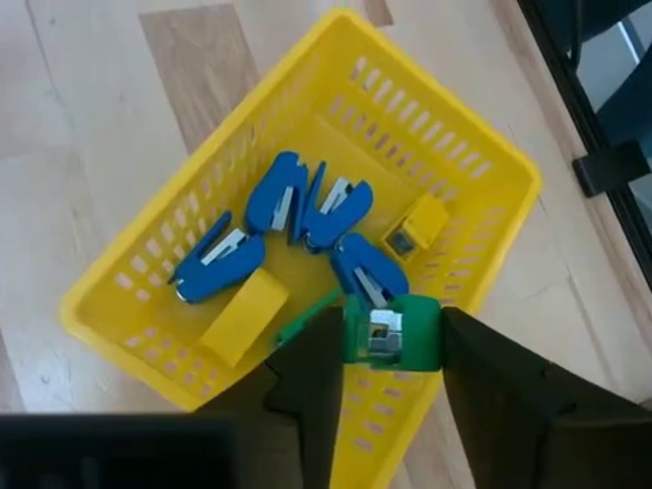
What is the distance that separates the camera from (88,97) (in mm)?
199

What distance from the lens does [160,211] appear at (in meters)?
0.142

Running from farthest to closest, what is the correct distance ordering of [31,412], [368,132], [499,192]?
[368,132] > [499,192] > [31,412]

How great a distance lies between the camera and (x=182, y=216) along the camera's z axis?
0.520 feet

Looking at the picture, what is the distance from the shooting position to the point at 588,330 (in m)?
0.242

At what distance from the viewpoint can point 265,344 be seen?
191 mm

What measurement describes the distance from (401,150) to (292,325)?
98mm

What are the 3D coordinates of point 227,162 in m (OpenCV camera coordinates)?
(-0.036, -0.030, 0.164)

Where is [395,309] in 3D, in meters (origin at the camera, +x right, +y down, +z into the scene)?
(0.017, 0.015, 0.103)

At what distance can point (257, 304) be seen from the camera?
17.5 centimetres

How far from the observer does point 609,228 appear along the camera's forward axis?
0.262 metres

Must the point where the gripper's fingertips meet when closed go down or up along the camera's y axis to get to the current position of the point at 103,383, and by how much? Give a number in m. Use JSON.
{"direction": "down", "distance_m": 0.035}

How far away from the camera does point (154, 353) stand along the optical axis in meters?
0.142

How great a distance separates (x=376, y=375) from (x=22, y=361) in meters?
0.136

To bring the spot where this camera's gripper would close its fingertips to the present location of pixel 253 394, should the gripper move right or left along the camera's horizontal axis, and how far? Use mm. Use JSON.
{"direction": "left", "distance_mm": 28}

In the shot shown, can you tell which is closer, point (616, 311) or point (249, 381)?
point (249, 381)

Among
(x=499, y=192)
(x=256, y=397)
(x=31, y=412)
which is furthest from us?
(x=499, y=192)

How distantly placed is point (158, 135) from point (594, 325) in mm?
253

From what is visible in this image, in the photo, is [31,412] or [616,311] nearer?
[31,412]

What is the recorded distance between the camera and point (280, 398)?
62mm

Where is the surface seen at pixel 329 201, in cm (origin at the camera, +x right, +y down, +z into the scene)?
(0.2, -1.9, 19.8)

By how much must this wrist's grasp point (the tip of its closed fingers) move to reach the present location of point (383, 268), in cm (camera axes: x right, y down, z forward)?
(0.9, -1.0, 8.6)

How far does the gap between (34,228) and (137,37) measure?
0.099 meters

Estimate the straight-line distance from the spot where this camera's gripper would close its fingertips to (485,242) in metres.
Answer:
0.091

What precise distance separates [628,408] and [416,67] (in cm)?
15.4

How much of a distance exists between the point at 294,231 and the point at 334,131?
2.43 inches

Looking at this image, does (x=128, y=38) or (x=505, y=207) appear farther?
(x=128, y=38)
